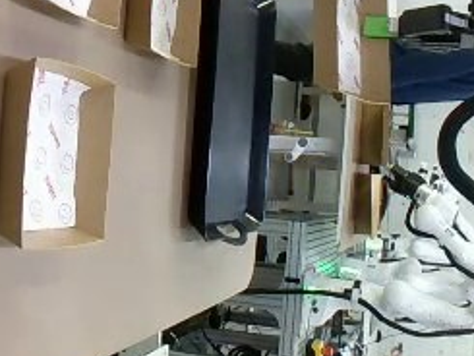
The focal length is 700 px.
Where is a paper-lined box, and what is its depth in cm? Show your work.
Position in the image: (57, 126)
Opposite edges: (47, 248), (62, 63)
Size in the image = sqrt((62 - 47)**2 + (248 - 63)**2) = 186 px
Physical size ~ 15.7 cm
Distance = focal length * physical size / size in the image = 700 * 15.7 / 186 = 59.1 cm
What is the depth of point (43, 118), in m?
0.574
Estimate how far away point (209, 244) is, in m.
1.013
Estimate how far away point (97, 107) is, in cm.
62.4
